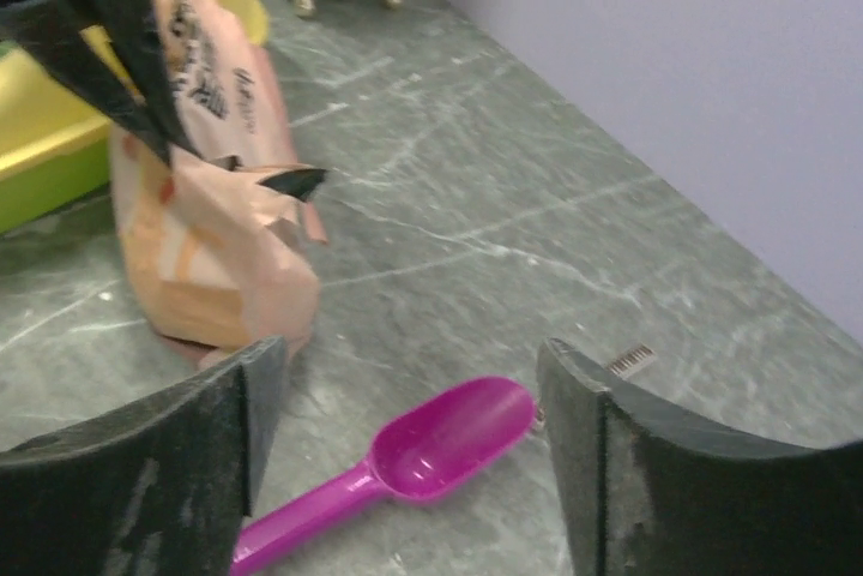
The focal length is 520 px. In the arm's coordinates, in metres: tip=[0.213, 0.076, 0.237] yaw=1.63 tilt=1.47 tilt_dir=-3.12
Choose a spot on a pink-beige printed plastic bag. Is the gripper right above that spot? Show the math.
Pink-beige printed plastic bag: pixel (211, 216)
Where the gripper would land: (327, 497)
Gap right in the picture ≈ -0.079 m
Gap up in the picture ≈ 0.093 m
Picture right, in the arm's axes = (cos(yaw), sin(yaw)) = (cos(1.63), sin(1.63)) = (-0.059, 0.998)
Picture up, in the arm's axes = (-sin(yaw), cos(yaw)) = (-0.998, -0.059)
Move = gap right · picture right + gap up · picture up = -0.079 · (-0.059, 0.998) + 0.093 · (-0.998, -0.059) = (-0.088, -0.084) m
Goal = tip + move = (0.213, 0.076) + (-0.088, -0.084) = (0.125, -0.008) m
Distance to move = √((-0.088)² + (-0.084)²) = 0.122 m
Lined up (within 0.02 m)? 0.122 ≥ 0.02, so no
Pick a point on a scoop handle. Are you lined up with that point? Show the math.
Scoop handle: pixel (278, 533)
Where the gripper would land: (327, 497)
Gap right in the picture ≈ -0.025 m
Gap up in the picture ≈ -0.020 m
Picture right, in the arm's axes = (cos(yaw), sin(yaw)) = (cos(1.63), sin(1.63)) = (-0.059, 0.998)
Picture up, in the arm's axes = (-sin(yaw), cos(yaw)) = (-0.998, -0.059)
Move = gap right · picture right + gap up · picture up = -0.025 · (-0.059, 0.998) + (-0.020) · (-0.998, -0.059) = (0.021, -0.024) m
Goal = tip + move = (0.213, 0.076) + (0.021, -0.024) = (0.234, 0.052) m
Distance to move = √(0.021² + (-0.024)²) = 0.032 m
Lined up (within 0.02 m)? 0.032 ≥ 0.02, so no
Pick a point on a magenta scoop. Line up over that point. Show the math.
Magenta scoop: pixel (445, 441)
Where the gripper would land: (327, 497)
Gap right in the picture ≈ 0.078 m
Gap up in the picture ≈ 0.043 m
Picture right, in the arm's axes = (cos(yaw), sin(yaw)) = (cos(1.63), sin(1.63)) = (-0.059, 0.998)
Picture up, in the arm's axes = (-sin(yaw), cos(yaw)) = (-0.998, -0.059)
Move = gap right · picture right + gap up · picture up = 0.078 · (-0.059, 0.998) + 0.043 · (-0.998, -0.059) = (-0.048, 0.075) m
Goal = tip + move = (0.213, 0.076) + (-0.048, 0.075) = (0.165, 0.151) m
Distance to move = √((-0.048)² + 0.075²) = 0.089 m
Already lined up (within 0.02 m)? 0.089 ≥ 0.02, so no
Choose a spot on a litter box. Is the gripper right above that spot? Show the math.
Litter box: pixel (10, 137)
Where the gripper would land: (327, 497)
Gap right in the picture ≈ -0.221 m
Gap up in the picture ≈ 0.185 m
Picture right, in the arm's axes = (cos(yaw), sin(yaw)) = (cos(1.63), sin(1.63)) = (-0.059, 0.998)
Picture up, in the arm's axes = (-sin(yaw), cos(yaw)) = (-0.998, -0.059)
Move = gap right · picture right + gap up · picture up = -0.221 · (-0.059, 0.998) + 0.185 · (-0.998, -0.059) = (-0.172, -0.231) m
Goal = tip + move = (0.213, 0.076) + (-0.172, -0.231) = (0.041, -0.155) m
Distance to move = √((-0.172)² + (-0.231)²) = 0.288 m
Lined up (within 0.02 m)? 0.288 ≥ 0.02, so no
